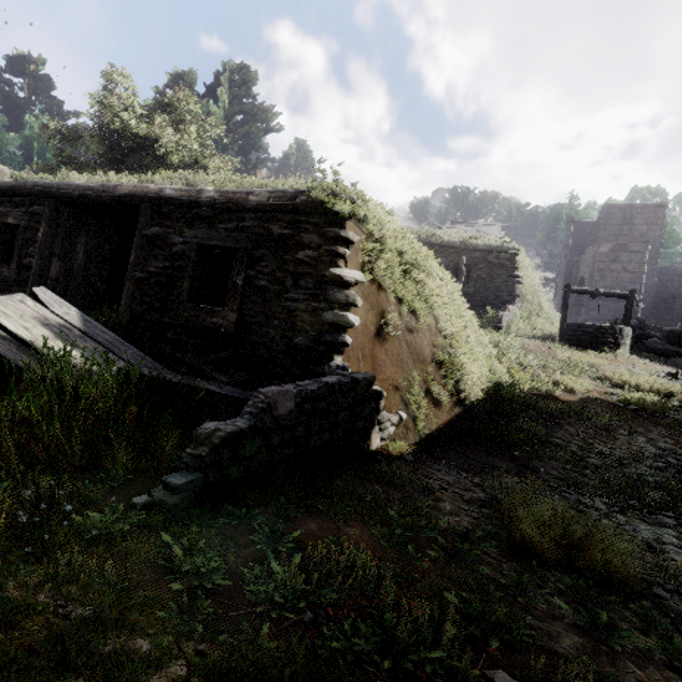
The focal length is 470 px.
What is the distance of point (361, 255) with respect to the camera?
20.5ft

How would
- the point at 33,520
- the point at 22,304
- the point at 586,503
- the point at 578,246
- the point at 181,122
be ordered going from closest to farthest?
the point at 33,520, the point at 22,304, the point at 586,503, the point at 181,122, the point at 578,246

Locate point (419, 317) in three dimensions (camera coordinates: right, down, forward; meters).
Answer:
(1.15, -0.36, 7.39)

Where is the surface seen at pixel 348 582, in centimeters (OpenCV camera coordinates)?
(3, 134, 259)

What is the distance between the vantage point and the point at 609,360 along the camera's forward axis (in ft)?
48.0

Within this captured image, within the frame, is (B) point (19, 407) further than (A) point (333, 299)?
No

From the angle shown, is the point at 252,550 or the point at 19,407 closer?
the point at 252,550

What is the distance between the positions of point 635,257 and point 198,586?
116 feet

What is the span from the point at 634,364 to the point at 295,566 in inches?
581

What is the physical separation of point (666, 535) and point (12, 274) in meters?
10.7

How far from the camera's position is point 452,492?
479cm

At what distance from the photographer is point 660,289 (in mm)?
38588

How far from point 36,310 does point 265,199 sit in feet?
10.3

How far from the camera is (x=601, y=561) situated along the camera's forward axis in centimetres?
351

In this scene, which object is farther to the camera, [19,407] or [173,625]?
[19,407]

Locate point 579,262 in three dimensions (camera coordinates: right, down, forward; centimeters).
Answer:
(1780, -590, 3802)

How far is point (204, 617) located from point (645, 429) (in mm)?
9374

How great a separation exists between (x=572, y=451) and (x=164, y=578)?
6843 mm

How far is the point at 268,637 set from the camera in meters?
2.14

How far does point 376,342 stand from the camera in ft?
20.8

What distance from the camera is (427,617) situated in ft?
7.73

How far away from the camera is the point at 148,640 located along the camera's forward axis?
1702 millimetres

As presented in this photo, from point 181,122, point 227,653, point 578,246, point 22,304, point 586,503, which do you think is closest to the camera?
point 227,653
